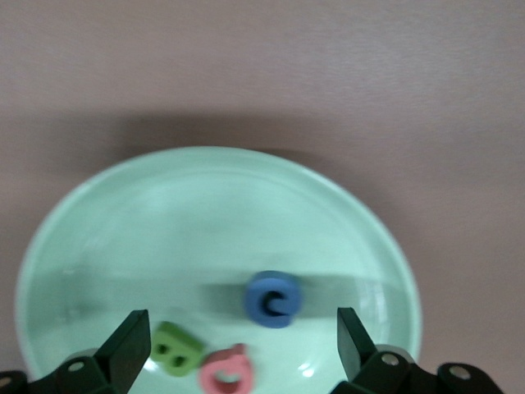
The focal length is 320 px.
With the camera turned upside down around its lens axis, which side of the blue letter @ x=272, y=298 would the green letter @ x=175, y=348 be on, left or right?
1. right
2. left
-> 1
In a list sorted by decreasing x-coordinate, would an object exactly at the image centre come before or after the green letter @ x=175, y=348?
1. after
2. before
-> 2
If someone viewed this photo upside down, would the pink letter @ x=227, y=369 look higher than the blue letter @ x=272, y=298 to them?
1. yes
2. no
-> 1
